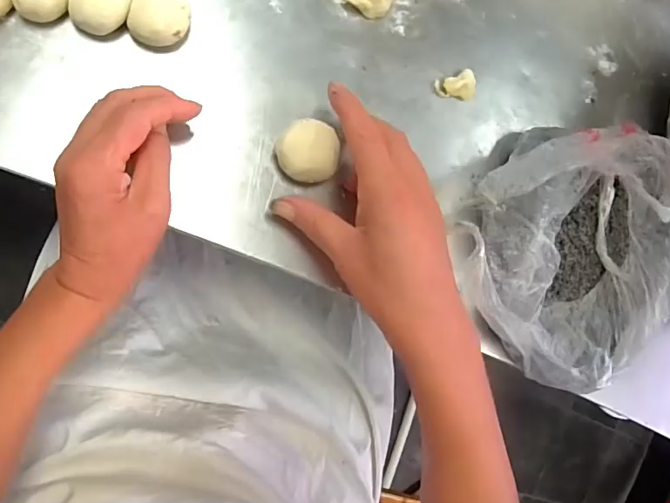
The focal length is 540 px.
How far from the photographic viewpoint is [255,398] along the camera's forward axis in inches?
17.99

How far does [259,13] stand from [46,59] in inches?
6.41

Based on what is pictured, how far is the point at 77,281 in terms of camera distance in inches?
11.58

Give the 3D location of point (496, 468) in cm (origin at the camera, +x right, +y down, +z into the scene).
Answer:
(11.2, 13.6, 32.2)

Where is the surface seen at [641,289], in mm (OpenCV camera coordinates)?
(274, 24, 417)

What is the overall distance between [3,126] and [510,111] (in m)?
0.42

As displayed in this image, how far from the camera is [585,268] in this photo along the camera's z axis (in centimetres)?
44.1

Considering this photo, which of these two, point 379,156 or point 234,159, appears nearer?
point 379,156

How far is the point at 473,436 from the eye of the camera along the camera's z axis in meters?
0.32

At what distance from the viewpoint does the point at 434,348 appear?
0.31m

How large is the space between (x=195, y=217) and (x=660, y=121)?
0.54 meters

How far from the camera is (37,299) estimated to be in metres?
0.30

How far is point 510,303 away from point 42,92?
39.1 centimetres

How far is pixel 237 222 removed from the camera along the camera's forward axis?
0.37m

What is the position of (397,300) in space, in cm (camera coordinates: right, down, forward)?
(3.7, 2.9, 31.9)

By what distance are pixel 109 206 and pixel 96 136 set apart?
0.04 m

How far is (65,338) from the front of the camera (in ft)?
0.96

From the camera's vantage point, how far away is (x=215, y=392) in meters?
0.45

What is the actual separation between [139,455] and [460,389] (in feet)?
0.79
